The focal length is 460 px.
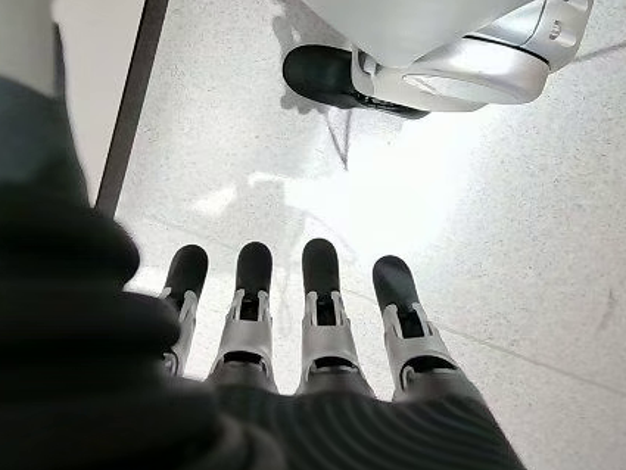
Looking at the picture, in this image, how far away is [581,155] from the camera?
22.77 inches

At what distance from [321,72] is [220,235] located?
253 mm

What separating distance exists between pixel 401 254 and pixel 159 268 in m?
0.327

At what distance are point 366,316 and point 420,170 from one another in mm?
202

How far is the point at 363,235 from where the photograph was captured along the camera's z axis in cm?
61.1

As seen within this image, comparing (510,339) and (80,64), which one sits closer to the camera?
(80,64)

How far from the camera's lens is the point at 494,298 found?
62.3 centimetres

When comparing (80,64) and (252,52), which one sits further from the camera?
(252,52)

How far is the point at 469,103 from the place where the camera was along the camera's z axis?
1.288ft

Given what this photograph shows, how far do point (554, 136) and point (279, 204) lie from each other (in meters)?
0.340

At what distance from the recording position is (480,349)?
639 mm

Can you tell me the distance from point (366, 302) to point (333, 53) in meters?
0.321

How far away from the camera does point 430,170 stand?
58.9 centimetres

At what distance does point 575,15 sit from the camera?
12.34 inches

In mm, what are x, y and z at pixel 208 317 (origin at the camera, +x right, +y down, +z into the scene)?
(-146, 112, 652)

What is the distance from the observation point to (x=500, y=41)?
311 mm

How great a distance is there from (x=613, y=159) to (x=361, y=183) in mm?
287

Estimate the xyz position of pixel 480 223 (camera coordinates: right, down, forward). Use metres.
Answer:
(0.206, -0.018, 0.602)

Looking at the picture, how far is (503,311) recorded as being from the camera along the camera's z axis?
2.056 feet

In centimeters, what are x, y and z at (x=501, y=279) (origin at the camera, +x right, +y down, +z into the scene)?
(23.0, 5.0, 61.7)

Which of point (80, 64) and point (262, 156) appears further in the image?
point (262, 156)
